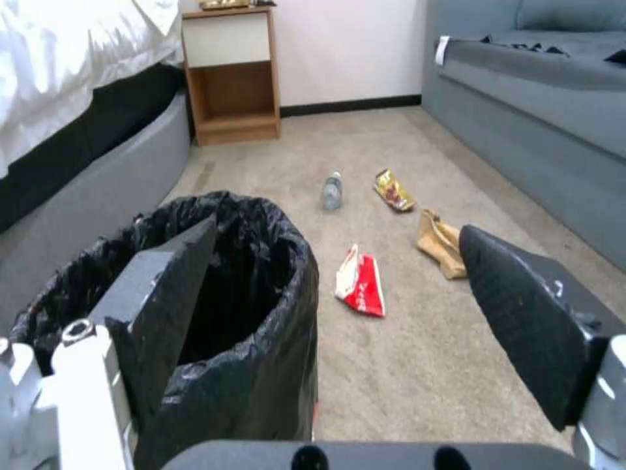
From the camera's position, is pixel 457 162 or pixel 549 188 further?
pixel 457 162

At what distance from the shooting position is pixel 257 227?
384mm

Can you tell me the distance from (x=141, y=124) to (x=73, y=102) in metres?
0.403

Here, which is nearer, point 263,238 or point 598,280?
point 263,238

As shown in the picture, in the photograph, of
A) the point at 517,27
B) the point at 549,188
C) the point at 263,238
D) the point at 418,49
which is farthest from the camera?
the point at 418,49

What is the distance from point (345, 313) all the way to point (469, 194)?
0.605 metres

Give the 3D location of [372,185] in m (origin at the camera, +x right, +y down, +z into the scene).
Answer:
(0.213, -0.129, 1.118)

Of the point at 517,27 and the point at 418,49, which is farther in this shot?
the point at 418,49

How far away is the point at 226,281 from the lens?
418mm

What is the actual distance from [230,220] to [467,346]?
0.472 m

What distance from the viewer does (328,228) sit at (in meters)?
0.924

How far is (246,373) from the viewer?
0.216 metres

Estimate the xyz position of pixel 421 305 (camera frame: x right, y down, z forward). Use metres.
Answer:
(0.234, 0.115, 0.677)

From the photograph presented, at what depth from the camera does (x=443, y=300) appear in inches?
26.91

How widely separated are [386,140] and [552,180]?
2.302 ft

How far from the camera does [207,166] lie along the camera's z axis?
1.334 meters

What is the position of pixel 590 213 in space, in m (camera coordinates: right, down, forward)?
(0.676, -0.038, 0.762)

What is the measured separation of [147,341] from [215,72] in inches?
69.59

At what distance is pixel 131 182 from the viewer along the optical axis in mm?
945

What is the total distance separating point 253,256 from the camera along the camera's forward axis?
1.299 feet

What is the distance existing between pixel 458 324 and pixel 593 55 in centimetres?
61.3

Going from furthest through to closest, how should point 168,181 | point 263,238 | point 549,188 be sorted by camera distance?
1. point 168,181
2. point 549,188
3. point 263,238

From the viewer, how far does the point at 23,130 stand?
57.0 centimetres
